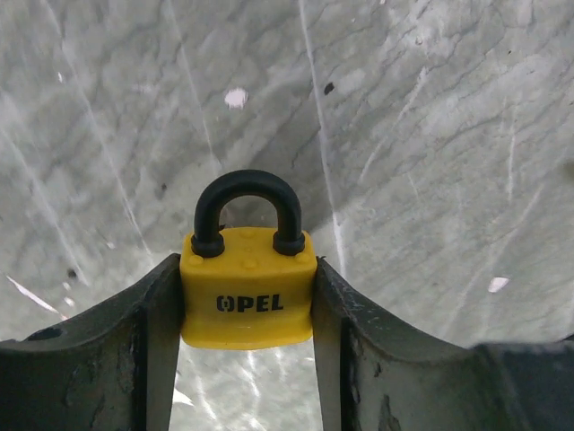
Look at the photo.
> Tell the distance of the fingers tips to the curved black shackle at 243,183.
roughly 0.045 m
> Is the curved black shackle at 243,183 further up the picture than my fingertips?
yes
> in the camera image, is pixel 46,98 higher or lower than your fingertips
higher
